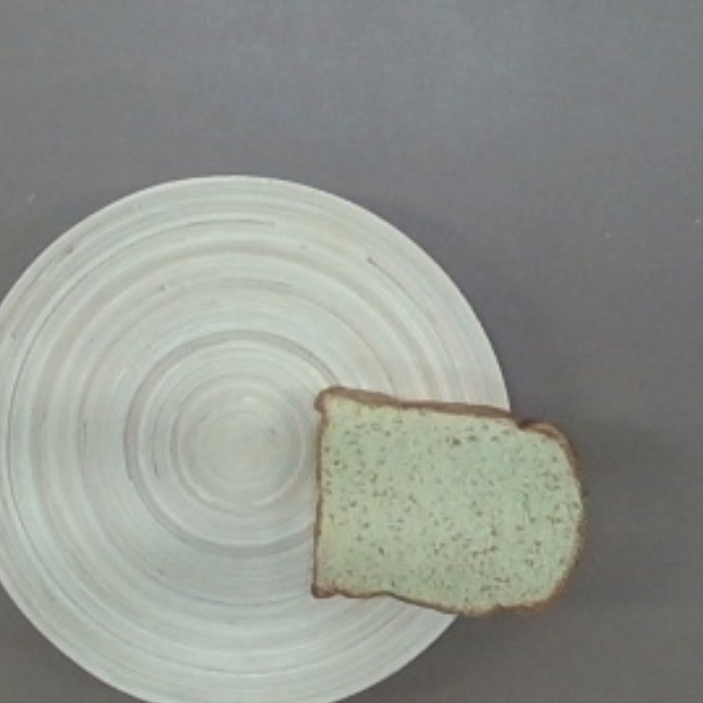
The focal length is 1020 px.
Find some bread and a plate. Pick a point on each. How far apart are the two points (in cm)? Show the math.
Bread: pixel (448, 503), depth ≈ 52.7 cm
Plate: pixel (158, 359), depth ≈ 56.6 cm
Gap across the image ≈ 17.3 cm
Depth gap = 56.6 − 52.7 = 3.9 cm
Total distance = √(gap across the image² + depth gap²) = √(17.3² + 3.9²) = 17.7 cm
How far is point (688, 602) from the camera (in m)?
0.578
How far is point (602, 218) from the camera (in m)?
0.547
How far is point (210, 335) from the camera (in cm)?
56.2
